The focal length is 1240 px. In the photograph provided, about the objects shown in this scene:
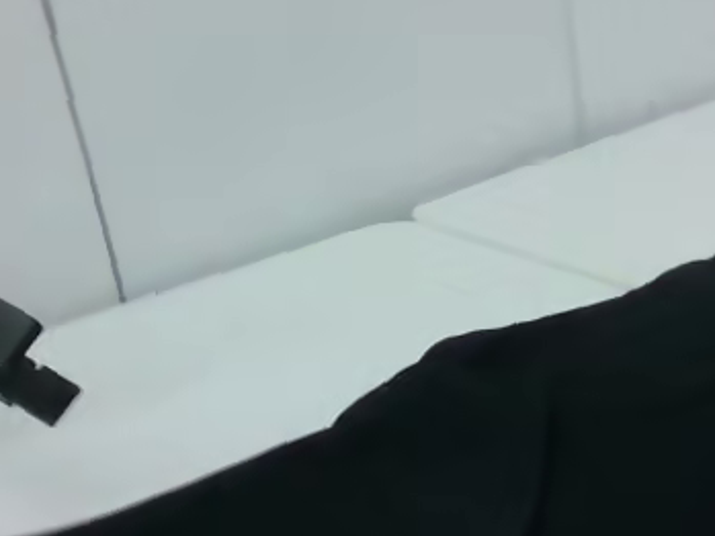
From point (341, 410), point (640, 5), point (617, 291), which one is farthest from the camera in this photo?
point (640, 5)

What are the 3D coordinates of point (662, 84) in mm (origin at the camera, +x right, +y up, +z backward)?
(243, 147, -1009)

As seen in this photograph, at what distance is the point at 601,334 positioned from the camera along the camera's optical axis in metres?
0.627

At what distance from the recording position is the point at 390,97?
89.2 centimetres

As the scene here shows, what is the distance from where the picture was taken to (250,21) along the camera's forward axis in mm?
828

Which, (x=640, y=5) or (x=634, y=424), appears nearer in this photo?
(x=634, y=424)

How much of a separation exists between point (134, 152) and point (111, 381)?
7.52 inches

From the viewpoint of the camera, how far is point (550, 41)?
37.27 inches

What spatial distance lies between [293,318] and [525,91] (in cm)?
31.9

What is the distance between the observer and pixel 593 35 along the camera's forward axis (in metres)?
0.964

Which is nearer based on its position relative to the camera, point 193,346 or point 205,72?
point 193,346

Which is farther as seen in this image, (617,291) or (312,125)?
(312,125)

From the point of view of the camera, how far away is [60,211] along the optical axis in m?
0.795

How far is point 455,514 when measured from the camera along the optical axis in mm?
484

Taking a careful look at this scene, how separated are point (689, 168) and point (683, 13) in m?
0.185

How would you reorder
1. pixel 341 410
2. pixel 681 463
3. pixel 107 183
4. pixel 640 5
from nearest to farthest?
pixel 681 463 < pixel 341 410 < pixel 107 183 < pixel 640 5

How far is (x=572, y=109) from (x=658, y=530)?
0.564 meters

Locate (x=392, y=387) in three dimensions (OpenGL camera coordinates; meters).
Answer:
(0.017, -0.057, -0.594)

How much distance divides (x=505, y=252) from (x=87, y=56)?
291mm

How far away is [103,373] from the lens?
0.692 meters

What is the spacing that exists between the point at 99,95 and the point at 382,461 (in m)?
0.369

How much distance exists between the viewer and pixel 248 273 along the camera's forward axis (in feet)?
2.707

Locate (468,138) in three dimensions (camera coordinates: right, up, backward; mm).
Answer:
(83, 97, -933)
